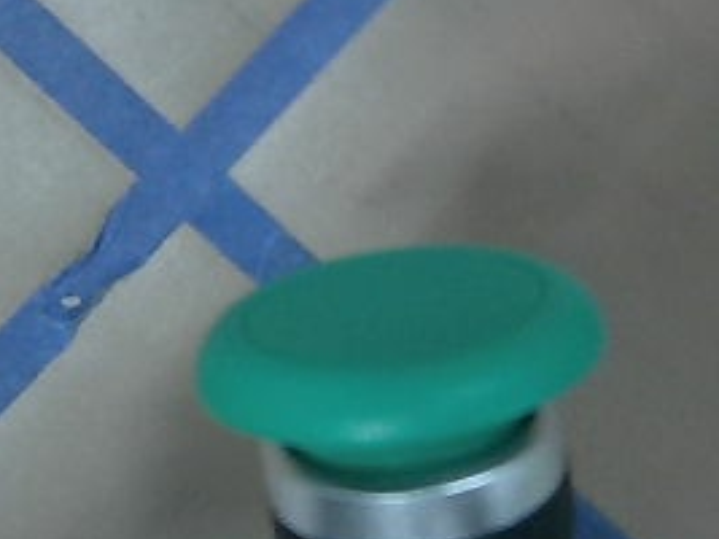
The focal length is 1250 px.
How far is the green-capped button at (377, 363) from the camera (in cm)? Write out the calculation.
Real size ≈ 4.2 cm
Endpoints: (199, 381), (601, 341)
Size in pixels = √((601 - 199)² + (381 - 341)²) = 404 px
Depth = focal length × real size / size in pixels = 1250 × 4.2 / 404 = 13.0 cm
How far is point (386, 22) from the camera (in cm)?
19.9
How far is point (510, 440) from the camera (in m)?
0.122
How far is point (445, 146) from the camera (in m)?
0.202
